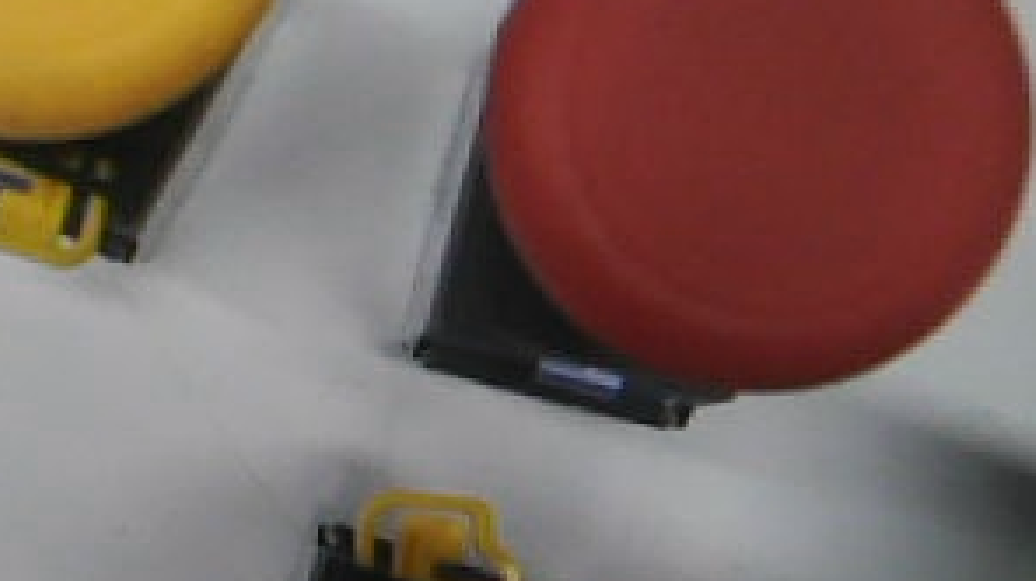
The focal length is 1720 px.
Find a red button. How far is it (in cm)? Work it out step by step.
Location: (757, 89)
Opposite edges: (488, 120), (1030, 120)
Size in the image = 1030 - 488 = 542 px
Actual size: about 3.8 cm
Distance = focal length * actual size / size in the image = 1720 * 3.8 / 542 = 12.1 cm
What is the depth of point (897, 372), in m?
0.20
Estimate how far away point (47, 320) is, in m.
0.19
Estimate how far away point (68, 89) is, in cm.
12.0
